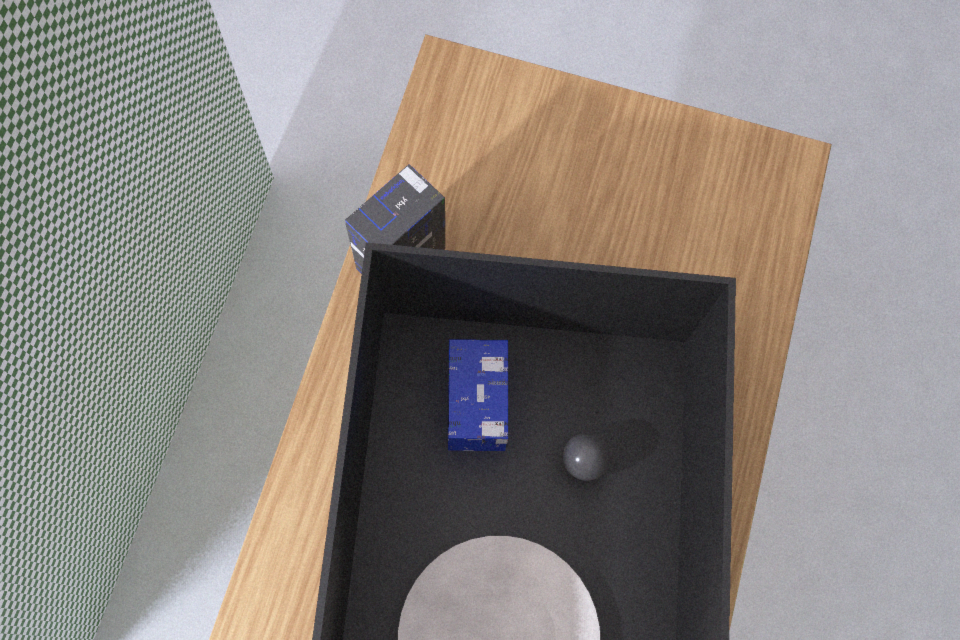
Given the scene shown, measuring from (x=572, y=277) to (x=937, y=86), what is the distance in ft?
4.85

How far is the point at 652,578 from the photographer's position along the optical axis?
125.1 centimetres

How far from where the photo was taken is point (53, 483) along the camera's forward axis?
1.52 metres

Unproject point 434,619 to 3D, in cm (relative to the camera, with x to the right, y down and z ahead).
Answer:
(-5.3, 34.6, 122.3)

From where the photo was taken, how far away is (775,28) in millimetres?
2297

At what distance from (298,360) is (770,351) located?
1.00 meters

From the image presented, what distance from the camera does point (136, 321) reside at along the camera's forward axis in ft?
5.42

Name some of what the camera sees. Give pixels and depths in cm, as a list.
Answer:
- box (399, 216): 121.5 cm

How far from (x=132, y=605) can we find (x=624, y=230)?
3.749 ft

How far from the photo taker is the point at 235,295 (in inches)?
81.81

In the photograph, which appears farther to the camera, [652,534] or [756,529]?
[756,529]

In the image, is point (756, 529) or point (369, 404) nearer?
point (369, 404)

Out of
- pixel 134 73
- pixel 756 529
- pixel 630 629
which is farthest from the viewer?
pixel 756 529

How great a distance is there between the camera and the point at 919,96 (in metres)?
2.25

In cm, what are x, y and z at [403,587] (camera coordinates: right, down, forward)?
(-9.0, 31.3, 124.1)

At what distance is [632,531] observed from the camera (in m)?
1.27

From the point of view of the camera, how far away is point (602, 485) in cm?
128.4

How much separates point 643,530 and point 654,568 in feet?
0.15
